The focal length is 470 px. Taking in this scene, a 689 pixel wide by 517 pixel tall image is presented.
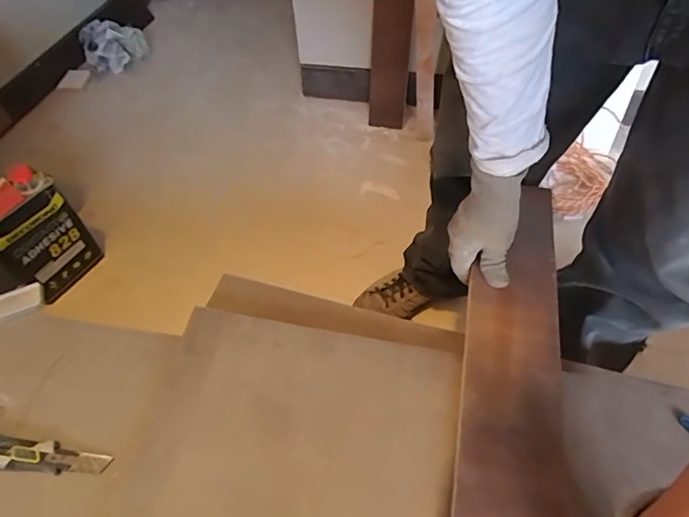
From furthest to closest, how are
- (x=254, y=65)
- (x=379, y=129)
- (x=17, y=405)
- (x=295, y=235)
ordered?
(x=254, y=65) > (x=379, y=129) > (x=295, y=235) > (x=17, y=405)

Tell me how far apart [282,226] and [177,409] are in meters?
0.746

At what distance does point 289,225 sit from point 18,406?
0.753 meters

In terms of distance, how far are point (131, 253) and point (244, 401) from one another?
0.827m

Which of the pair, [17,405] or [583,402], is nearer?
[583,402]

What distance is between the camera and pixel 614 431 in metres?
0.491

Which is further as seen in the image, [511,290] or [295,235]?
[295,235]

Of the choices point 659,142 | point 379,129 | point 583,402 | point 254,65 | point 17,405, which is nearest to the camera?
point 659,142

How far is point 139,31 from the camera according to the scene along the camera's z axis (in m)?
1.689

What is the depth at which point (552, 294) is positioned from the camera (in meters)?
0.572

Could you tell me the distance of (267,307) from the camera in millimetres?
621

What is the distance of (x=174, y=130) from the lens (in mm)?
1637

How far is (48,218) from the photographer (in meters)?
0.996

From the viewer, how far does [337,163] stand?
4.343ft

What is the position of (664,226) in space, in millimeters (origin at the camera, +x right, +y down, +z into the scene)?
(303, -31, 449)

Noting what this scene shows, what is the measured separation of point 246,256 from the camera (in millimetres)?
1189

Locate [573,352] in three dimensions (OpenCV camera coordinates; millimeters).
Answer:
(287, 118, 593)

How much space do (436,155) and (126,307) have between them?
81.2cm

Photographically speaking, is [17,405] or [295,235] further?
[295,235]

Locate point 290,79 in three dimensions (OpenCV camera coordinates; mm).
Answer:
(-206, -681, 1798)

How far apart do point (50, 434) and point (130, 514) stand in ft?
0.521

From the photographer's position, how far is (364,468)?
48.3cm

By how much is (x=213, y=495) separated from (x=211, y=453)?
0.134 feet
